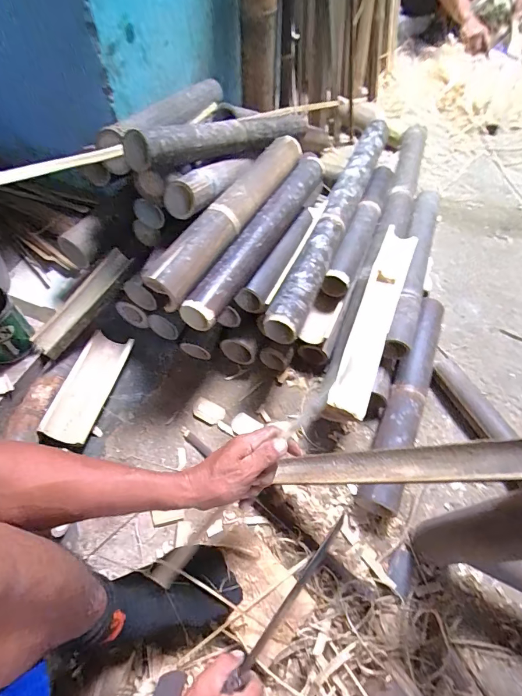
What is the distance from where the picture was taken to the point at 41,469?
1.114 ft

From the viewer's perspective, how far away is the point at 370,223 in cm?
83.8

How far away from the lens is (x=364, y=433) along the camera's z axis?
69.2cm

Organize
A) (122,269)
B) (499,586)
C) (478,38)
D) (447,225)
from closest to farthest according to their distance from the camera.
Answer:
1. (499,586)
2. (122,269)
3. (447,225)
4. (478,38)

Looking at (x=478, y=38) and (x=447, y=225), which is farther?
(x=478, y=38)

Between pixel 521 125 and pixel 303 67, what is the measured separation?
0.767m

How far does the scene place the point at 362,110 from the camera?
1.258 m

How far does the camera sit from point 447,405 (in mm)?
733

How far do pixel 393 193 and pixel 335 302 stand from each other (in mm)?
363

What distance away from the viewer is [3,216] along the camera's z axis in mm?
828

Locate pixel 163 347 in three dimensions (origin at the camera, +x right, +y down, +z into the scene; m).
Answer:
(-0.212, 0.002, 0.770)

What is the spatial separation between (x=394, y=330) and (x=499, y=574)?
39.6 centimetres

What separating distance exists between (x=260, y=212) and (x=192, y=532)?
58.3 centimetres

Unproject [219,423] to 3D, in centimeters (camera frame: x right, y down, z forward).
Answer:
(-8.1, 14.8, 68.4)

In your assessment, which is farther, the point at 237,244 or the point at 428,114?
the point at 428,114

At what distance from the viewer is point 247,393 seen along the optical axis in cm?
73.2

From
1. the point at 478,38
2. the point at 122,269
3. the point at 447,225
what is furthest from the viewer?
the point at 478,38

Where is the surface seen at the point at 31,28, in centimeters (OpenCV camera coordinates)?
(-34.0, -47.0, 55.9)

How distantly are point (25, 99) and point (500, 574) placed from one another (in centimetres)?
114.7

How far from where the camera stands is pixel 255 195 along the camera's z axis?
686 millimetres

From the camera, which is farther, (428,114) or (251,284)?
(428,114)

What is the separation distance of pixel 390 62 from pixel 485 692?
72.40 inches

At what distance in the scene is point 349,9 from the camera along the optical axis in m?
1.181
